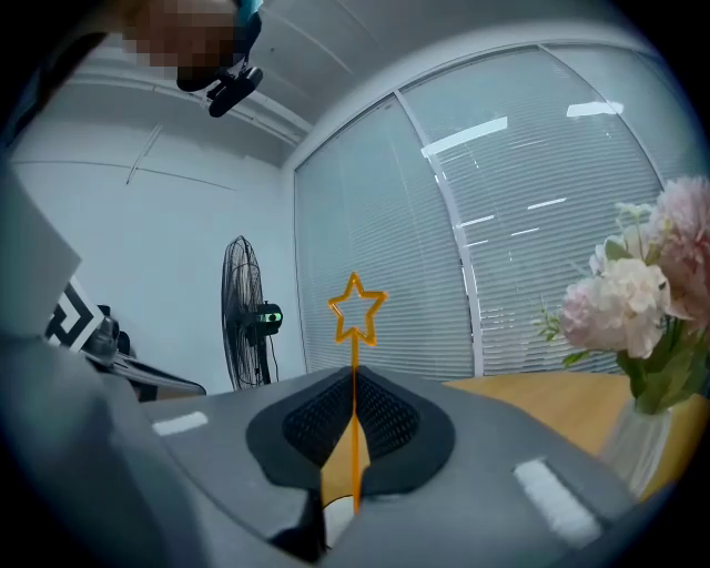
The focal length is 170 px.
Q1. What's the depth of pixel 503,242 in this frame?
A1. 510 millimetres

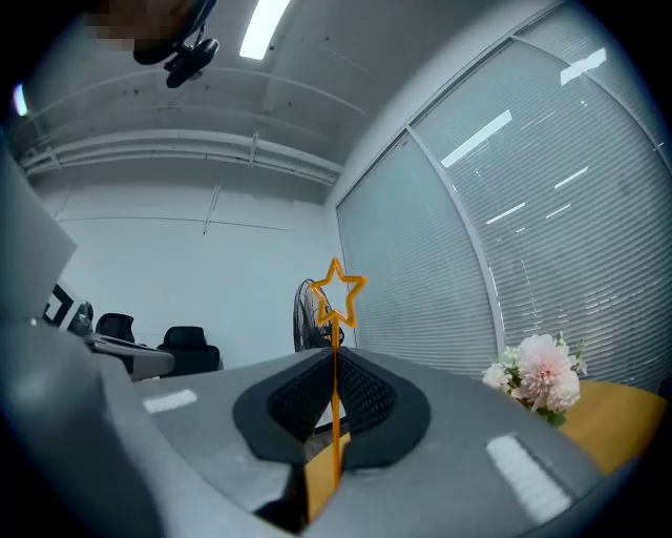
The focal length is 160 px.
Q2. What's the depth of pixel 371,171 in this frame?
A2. 1367 millimetres

